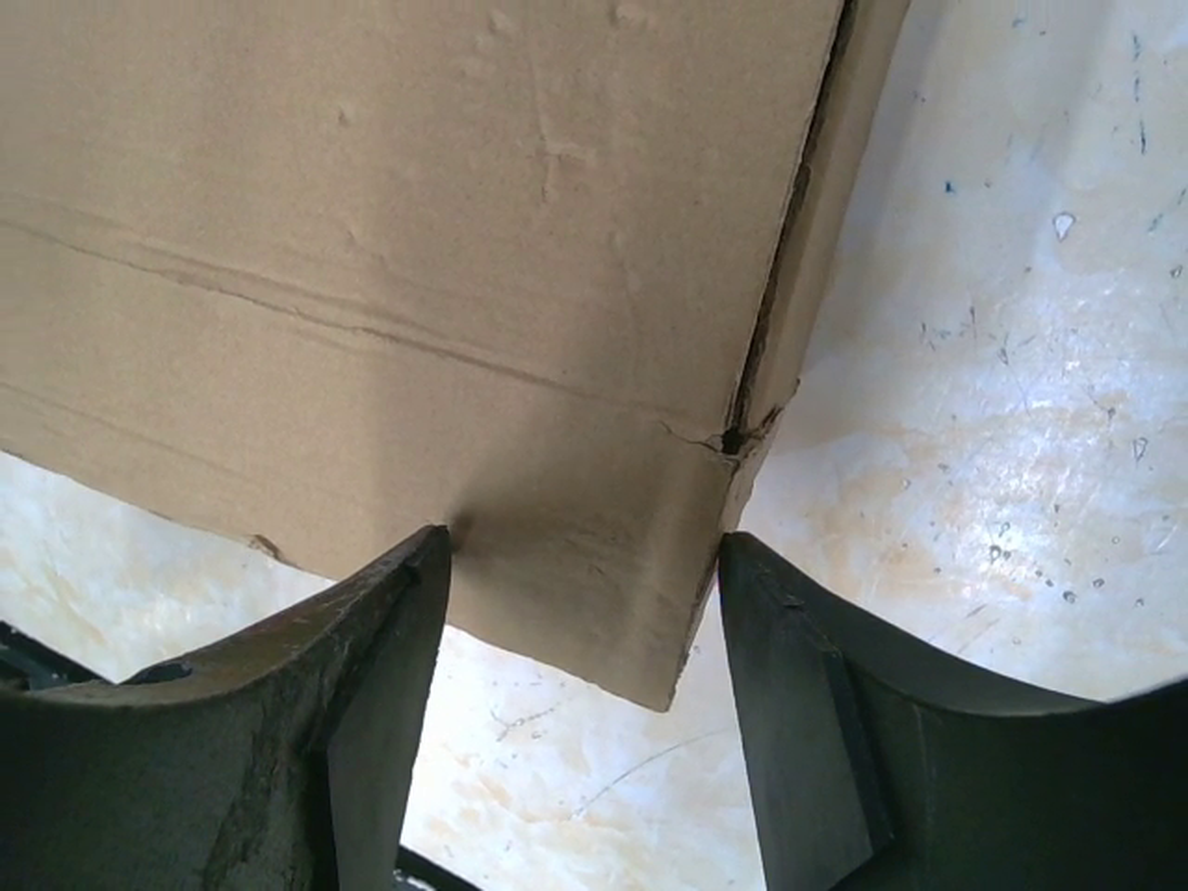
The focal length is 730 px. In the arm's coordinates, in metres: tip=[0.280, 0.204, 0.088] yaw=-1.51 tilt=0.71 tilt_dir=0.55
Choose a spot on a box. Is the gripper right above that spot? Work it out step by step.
Box: at (361, 273)
Spot straight below the gripper: (575, 550)
Gap right in the image ≈ -0.042 m
Gap up in the image ≈ 0.055 m
Image right, in the arm's axes = (cos(yaw), sin(yaw)) = (cos(-1.51), sin(-1.51)) = (0.061, -0.998)
Image up, in the arm's axes = (-sin(yaw), cos(yaw)) = (0.998, 0.061)
Move = gap right * image right + gap up * image up = -0.042 * (0.061, -0.998) + 0.055 * (0.998, 0.061) = (0.052, 0.045) m
Goal = tip + move = (0.280, 0.204) + (0.052, 0.045) = (0.332, 0.249) m
Length of the move = sqrt(0.052^2 + 0.045^2) = 0.069 m
Lined up (within 0.02 m)? 0.069 >= 0.02, so no
